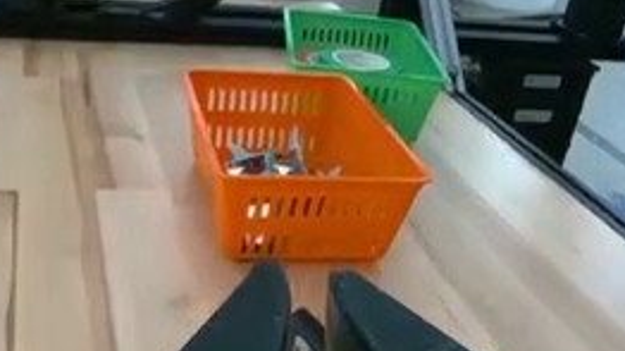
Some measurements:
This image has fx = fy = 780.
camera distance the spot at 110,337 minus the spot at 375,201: -60 millimeters
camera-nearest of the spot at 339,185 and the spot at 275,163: The spot at 339,185
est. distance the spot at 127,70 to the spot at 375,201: 305 millimeters
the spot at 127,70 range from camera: 618 millimeters
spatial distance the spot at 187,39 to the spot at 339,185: 372 millimeters
